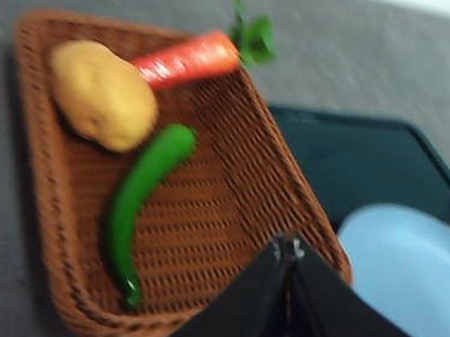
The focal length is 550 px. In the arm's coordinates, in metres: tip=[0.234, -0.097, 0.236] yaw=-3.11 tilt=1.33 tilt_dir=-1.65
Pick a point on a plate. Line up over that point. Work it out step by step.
Plate: at (422, 275)
Where the gripper would land: below the image
Gap right in the image ≈ 0.237 m
Gap up in the image ≈ 0.249 m
Image right, in the arm's axes = (cos(yaw), sin(yaw)) = (cos(-3.11), sin(-3.11)) = (-1.000, -0.032)
Image up, in the arm's axes = (-sin(yaw), cos(yaw)) = (0.032, -1.000)
Move = gap right × image right + gap up × image up = 0.237 × (-1.000, -0.032) + 0.249 × (0.032, -1.000) = (-0.229, -0.257) m
Target = tip + move = (0.234, -0.097) + (-0.229, -0.257) = (0.005, -0.354) m
Length of the move = √((-0.229)² + (-0.257)²) = 0.344 m
Lined up already (within 0.02 m)? 0.344 ≥ 0.02, so no
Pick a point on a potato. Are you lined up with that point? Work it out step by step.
Potato: at (102, 93)
Where the gripper would land: below the image
Gap right in the image ≈ -0.077 m
Gap up in the image ≈ 0.246 m
Image right, in the arm's axes = (cos(yaw), sin(yaw)) = (cos(-3.11), sin(-3.11)) = (-1.000, -0.032)
Image up, in the arm's axes = (-sin(yaw), cos(yaw)) = (0.032, -1.000)
Move = gap right × image right + gap up × image up = -0.077 × (-1.000, -0.032) + 0.246 × (0.032, -1.000) = (0.085, -0.244) m
Target = tip + move = (0.234, -0.097) + (0.085, -0.244) = (0.319, -0.341) m
Length of the move = √(0.085² + (-0.244)²) = 0.258 m
Lined up (within 0.02 m)? 0.258 ≥ 0.02, so no
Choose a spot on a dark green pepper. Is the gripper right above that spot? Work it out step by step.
Dark green pepper: at (172, 147)
Where the gripper would land: below the image
Gap right in the image ≈ -0.017 m
Gap up in the image ≈ 0.248 m
Image right, in the arm's axes = (cos(yaw), sin(yaw)) = (cos(-3.11), sin(-3.11)) = (-1.000, -0.032)
Image up, in the arm's axes = (-sin(yaw), cos(yaw)) = (0.032, -1.000)
Move = gap right × image right + gap up × image up = -0.017 × (-1.000, -0.032) + 0.248 × (0.032, -1.000) = (0.025, -0.247) m
Target = tip + move = (0.234, -0.097) + (0.025, -0.247) = (0.259, -0.344) m
Length of the move = √(0.025² + (-0.247)²) = 0.248 m
Lined up (within 0.02 m)? 0.248 ≥ 0.02, so no
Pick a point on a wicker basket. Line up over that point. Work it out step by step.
Wicker basket: at (243, 190)
Where the gripper would land: below the image
Gap right in the image ≈ 0.049 m
Gap up in the image ≈ 0.253 m
Image right, in the arm's axes = (cos(yaw), sin(yaw)) = (cos(-3.11), sin(-3.11)) = (-1.000, -0.032)
Image up, in the arm's axes = (-sin(yaw), cos(yaw)) = (0.032, -1.000)
Move = gap right × image right + gap up × image up = 0.049 × (-1.000, -0.032) + 0.253 × (0.032, -1.000) = (-0.041, -0.255) m
Target = tip + move = (0.234, -0.097) + (-0.041, -0.255) = (0.193, -0.352) m
Length of the move = √((-0.041)² + (-0.255)²) = 0.258 m
Lined up already (within 0.02 m)? 0.258 ≥ 0.02, so no
